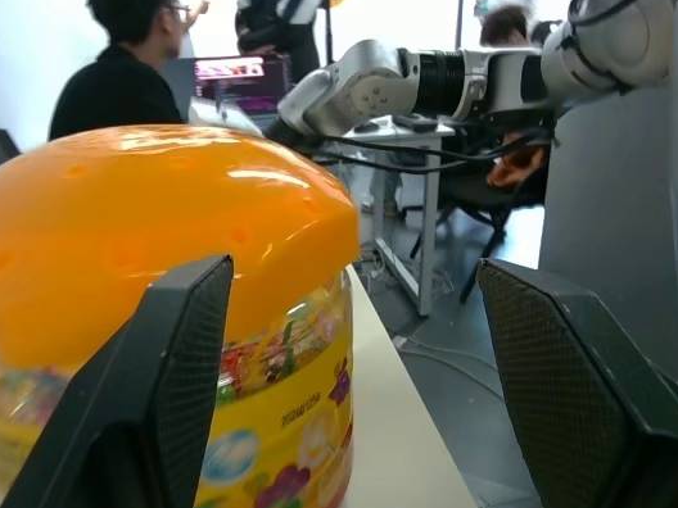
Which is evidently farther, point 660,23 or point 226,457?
point 660,23

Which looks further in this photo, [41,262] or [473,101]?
[473,101]

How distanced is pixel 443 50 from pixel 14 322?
388 mm

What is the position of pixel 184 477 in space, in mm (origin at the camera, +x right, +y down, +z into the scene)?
(-22, 31, 71)

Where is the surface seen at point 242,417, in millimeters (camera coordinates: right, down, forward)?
(-27, 45, 138)

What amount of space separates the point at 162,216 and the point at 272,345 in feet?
0.148

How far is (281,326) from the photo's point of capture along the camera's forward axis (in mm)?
138

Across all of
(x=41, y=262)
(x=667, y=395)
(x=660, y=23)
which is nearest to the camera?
(x=667, y=395)

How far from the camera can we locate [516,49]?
1.321 ft

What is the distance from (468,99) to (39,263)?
1.214ft

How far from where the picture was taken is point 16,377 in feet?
0.406

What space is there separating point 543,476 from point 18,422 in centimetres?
12.5

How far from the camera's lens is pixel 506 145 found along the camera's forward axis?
1.446ft

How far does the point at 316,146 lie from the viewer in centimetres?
46.5

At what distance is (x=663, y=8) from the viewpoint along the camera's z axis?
0.303 meters

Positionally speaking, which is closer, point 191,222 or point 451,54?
point 191,222

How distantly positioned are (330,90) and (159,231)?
33.0 cm

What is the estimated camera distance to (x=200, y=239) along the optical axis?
4.94 inches

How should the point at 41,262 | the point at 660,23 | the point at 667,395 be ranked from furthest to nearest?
the point at 660,23 > the point at 41,262 > the point at 667,395

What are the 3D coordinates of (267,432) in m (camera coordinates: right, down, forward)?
(-0.020, 0.051, 0.145)

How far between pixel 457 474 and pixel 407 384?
92 mm

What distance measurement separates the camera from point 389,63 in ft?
1.319

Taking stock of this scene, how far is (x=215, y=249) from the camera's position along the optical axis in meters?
0.124
